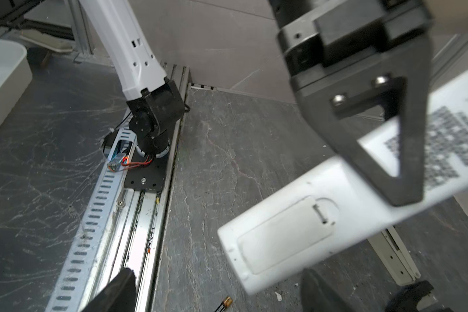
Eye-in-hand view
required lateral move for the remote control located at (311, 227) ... Right.
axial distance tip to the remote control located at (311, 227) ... 4.1 cm.
